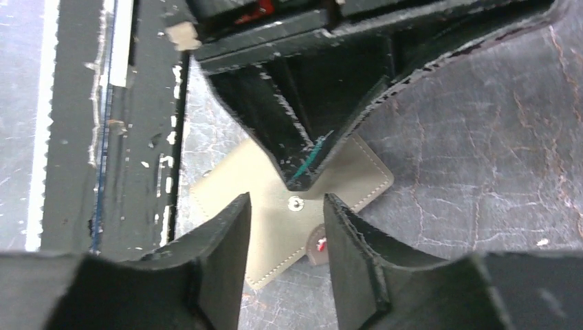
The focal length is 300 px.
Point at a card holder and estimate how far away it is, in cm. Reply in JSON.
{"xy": [357, 177], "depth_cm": 16.8}
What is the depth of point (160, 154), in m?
0.216
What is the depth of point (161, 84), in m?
0.217
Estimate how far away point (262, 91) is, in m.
0.114
